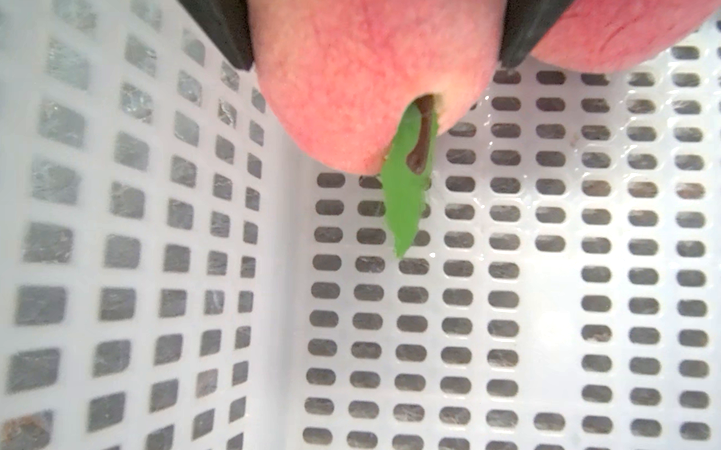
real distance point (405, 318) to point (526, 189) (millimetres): 62
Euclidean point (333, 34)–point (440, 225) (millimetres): 75
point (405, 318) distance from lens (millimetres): 129
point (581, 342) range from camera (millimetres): 121
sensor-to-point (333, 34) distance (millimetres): 76
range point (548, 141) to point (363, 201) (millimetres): 70
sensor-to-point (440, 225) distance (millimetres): 133
